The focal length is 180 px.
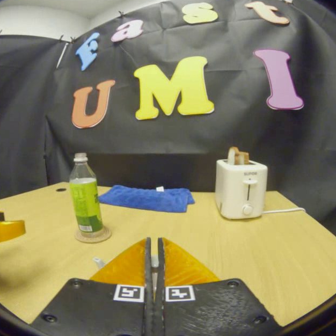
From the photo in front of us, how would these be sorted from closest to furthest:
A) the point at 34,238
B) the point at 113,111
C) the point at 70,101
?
1. the point at 34,238
2. the point at 113,111
3. the point at 70,101

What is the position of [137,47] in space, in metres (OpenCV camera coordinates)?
(-0.159, -0.816, 0.806)

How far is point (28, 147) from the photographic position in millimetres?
1034

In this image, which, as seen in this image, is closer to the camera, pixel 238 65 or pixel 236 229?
pixel 236 229

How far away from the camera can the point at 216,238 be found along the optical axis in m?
0.357

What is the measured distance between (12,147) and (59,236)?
1.130 meters

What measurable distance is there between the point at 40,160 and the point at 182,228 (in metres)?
1.276

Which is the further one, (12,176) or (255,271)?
(12,176)

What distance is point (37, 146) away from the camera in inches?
43.31

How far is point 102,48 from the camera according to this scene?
36.11 inches

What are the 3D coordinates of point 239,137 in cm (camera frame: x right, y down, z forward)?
(29.1, -14.2, 66.7)

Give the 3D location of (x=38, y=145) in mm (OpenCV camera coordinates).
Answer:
(-1008, -222, 1103)

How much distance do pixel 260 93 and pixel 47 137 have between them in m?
1.428

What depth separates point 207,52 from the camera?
2.127 feet

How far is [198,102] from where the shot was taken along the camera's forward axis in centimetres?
70.6

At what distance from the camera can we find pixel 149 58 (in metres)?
0.776

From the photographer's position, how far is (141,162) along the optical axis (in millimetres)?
852

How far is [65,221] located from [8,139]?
1.078 metres

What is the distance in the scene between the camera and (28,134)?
102.5cm

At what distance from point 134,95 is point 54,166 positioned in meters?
0.874

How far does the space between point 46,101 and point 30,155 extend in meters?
0.523

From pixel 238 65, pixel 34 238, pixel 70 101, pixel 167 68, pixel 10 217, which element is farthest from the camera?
pixel 70 101

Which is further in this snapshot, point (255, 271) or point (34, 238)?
point (34, 238)
